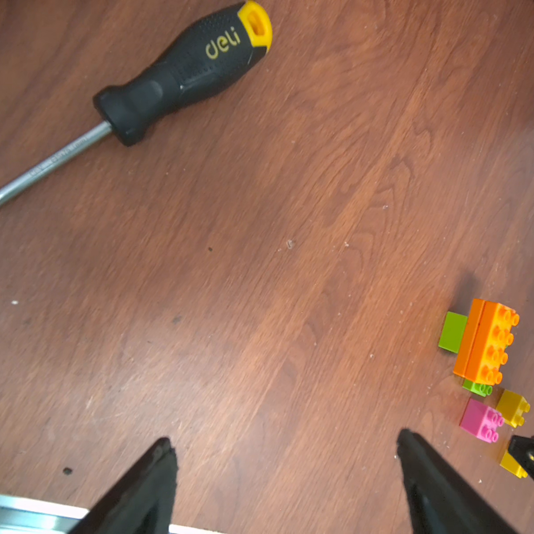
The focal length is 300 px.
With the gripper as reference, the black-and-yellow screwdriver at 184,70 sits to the left.
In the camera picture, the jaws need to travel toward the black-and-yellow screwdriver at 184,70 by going up.
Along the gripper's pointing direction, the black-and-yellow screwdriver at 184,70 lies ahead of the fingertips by 9.2 cm.
